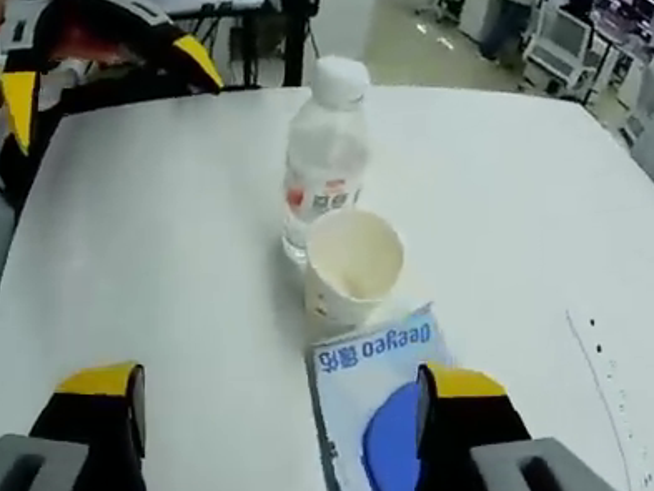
(1) Estimate the distance from the camera to the bottle at (323,180). (Unit: cm) Round it.
Solution: 23
(2) Give me the depth of the spot at pixel (7,52). (Unit: cm) Round it.
Solution: 11
(3) What is the distance between the camera and the spot at pixel (65,248) in cm? Round it.
Solution: 28
(4) What's the camera depth reading for the spot at pixel (67,27) in cm? Round it.
Solution: 18
